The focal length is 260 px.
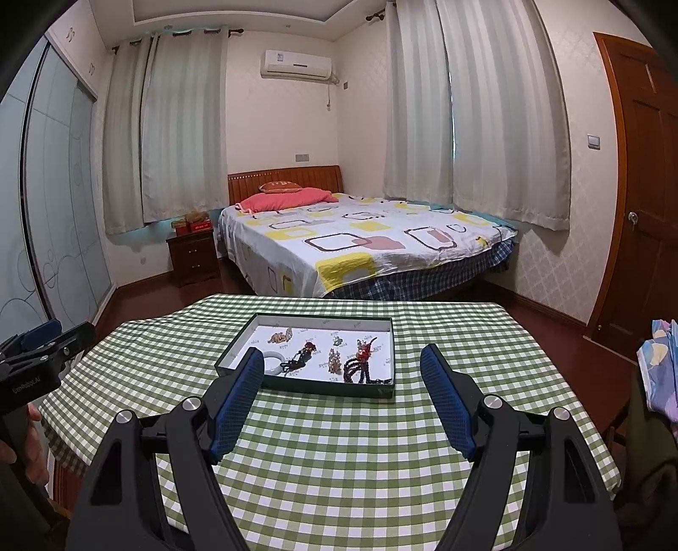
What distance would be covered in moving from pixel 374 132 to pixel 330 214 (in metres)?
1.335

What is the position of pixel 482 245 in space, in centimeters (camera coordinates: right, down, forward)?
(77.4, -21.5, 128.0)

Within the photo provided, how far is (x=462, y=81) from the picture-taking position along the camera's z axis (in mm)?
1314

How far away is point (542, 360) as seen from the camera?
42.2 centimetres

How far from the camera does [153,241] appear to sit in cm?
209.2

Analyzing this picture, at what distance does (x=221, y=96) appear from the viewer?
1.871 m

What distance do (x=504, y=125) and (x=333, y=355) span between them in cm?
171.5

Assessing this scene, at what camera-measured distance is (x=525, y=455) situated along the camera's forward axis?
245 mm

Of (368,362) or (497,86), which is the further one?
(497,86)

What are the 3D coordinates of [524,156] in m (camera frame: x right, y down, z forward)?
(1.147, -0.801, 1.189)

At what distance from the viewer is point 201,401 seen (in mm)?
73

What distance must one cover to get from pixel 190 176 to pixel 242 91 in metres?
1.120

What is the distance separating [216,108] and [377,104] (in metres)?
1.635

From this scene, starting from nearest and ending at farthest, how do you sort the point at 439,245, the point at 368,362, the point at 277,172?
1. the point at 368,362
2. the point at 439,245
3. the point at 277,172

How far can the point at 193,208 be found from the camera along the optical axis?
7.141 feet

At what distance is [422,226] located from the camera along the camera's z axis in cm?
133.6

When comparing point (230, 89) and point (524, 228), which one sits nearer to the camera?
point (524, 228)

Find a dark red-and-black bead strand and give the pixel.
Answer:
(362, 360)
